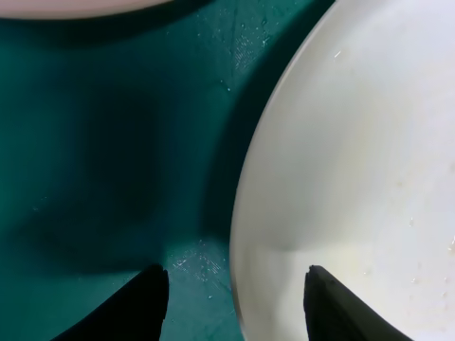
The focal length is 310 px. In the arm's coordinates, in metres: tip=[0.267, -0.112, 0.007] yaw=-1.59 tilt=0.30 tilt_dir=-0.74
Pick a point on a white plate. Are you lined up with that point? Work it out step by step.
White plate: at (400, 112)
Spot straight below the gripper: (229, 268)
Offset right in the picture ≈ 0.060 m
Offset up in the picture ≈ 0.051 m
Picture right, in the arm's axes = (cos(yaw), sin(yaw)) = (cos(-1.59), sin(-1.59)) = (-0.019, -1.000)
Picture up, in the arm's axes = (-sin(yaw), cos(yaw)) = (1.000, -0.019)
Move = offset right × picture right + offset up × picture up = 0.060 × (-0.019, -1.000) + 0.051 × (1.000, -0.019) = (0.050, -0.061) m
Target = tip + move = (0.267, -0.112) + (0.050, -0.061) = (0.317, -0.173) m
Distance to move = √(0.050² + (-0.061)²) = 0.079 m
Lined up (within 0.02 m)? 0.079 ≥ 0.02, so no
